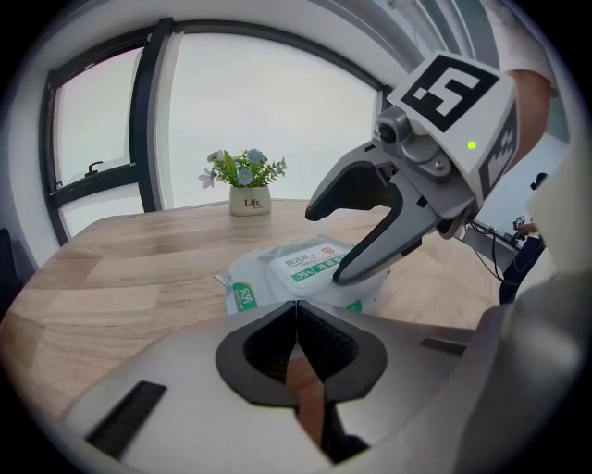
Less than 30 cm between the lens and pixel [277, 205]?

No.

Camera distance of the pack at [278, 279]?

The depth is 12.7 cm.

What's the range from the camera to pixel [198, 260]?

Estimated at 19.3 cm.

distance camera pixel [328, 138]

Estimated at 85.9 cm.

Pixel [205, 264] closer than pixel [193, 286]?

No.

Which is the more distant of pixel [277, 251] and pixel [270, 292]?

Pixel [277, 251] is further away.

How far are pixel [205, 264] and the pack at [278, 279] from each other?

Best guess: 13.5 cm.

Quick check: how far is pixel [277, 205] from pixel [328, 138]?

Just about 75.0 cm.

